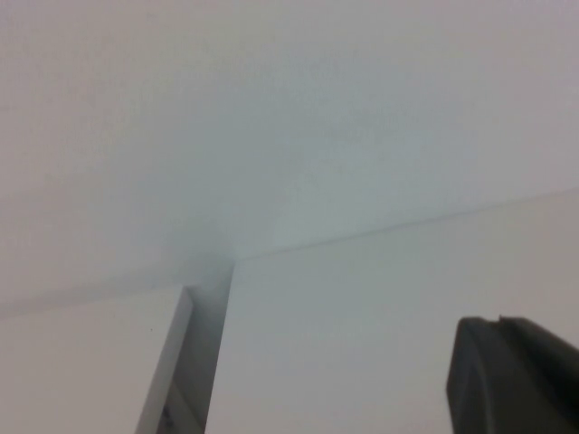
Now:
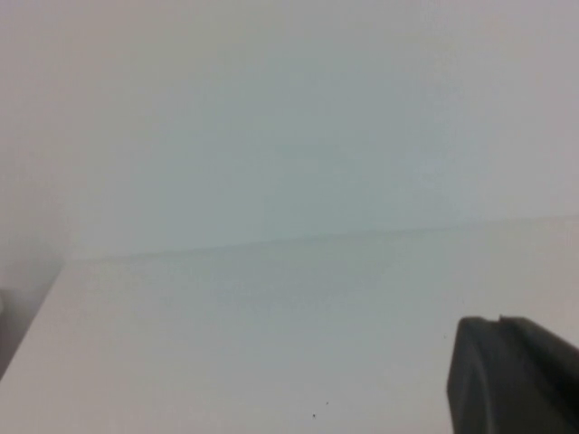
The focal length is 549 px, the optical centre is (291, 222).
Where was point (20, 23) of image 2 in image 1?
[150, 57]
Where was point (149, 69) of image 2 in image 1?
[269, 73]
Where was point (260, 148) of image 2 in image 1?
[383, 124]
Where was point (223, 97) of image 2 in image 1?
[341, 84]
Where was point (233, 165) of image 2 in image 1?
[359, 145]
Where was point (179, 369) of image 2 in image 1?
[347, 350]
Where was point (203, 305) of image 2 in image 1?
[353, 282]
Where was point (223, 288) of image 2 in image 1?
[367, 262]
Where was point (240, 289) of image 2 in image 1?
[384, 262]
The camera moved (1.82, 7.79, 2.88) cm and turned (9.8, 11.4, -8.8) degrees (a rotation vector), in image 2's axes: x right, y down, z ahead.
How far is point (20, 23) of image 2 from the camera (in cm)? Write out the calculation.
Same point in image 1: (150, 57)
Lens distortion: small
Without the rotation = (150, 57) rotated by (-9.8, -11.4, 8.8) degrees = (56, 119)
Shift in y = 119 - 23 = 96 px
Pixels from centre = 119 - 222 = -103 px
Depth = (focal length * move down - pixels from centre * move ahead) / shift = (549 * 7.79 - (-103) * 2.88) / 96 = (4276.71 - (-296.64)) / 96 = 4573.35 / 96 = 47.6 cm
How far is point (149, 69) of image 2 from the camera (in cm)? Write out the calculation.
Same point in image 1: (269, 73)
Lens distortion: small
Without the rotation = (269, 73) rotated by (-9.8, -11.4, 8.8) degrees = (176, 158)
Shift in y = 158 - 69 = 89 px
Pixels from centre = 158 - 222 = -64 px
Depth = (focal length * move down - pixels from centre * move ahead) / shift = (549 * 7.79 - (-64) * 2.88) / 89 = (4276.71 - (-184.32)) / 89 = 4461.03 / 89 = 50.1 cm
